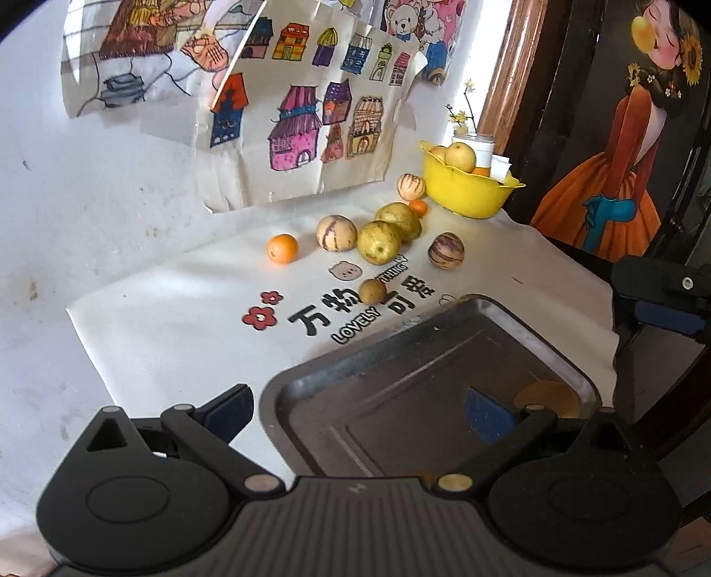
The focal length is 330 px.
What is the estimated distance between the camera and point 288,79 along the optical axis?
30.2cm

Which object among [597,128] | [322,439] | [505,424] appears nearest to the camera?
[505,424]

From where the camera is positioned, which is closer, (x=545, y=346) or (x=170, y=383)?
(x=170, y=383)

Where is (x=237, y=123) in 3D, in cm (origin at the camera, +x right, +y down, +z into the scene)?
(-12.9, -19.8, 29.7)

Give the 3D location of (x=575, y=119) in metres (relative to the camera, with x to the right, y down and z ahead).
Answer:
(0.618, -0.535, 0.667)

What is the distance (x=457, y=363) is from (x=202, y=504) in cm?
28.0

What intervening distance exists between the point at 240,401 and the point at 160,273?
10.04 inches

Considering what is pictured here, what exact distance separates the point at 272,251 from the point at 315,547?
32.9 cm

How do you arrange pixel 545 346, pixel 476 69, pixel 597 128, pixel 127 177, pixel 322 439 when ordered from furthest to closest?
pixel 597 128
pixel 476 69
pixel 545 346
pixel 127 177
pixel 322 439

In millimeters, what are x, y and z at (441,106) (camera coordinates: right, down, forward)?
(173, -417, 575)

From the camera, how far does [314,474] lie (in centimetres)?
17.3

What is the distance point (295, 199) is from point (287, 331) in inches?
8.91

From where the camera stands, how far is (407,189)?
1.892 ft

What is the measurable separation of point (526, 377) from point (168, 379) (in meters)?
0.333

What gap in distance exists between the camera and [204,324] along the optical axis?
26.9 centimetres

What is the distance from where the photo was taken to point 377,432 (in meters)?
0.225

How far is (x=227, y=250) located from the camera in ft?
1.173

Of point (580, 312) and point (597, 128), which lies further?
point (597, 128)

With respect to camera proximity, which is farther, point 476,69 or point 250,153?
point 476,69

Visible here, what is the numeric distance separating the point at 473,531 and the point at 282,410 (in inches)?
7.34

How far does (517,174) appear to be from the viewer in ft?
2.642

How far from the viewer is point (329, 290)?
1.135 ft

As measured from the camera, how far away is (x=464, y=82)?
57.1cm
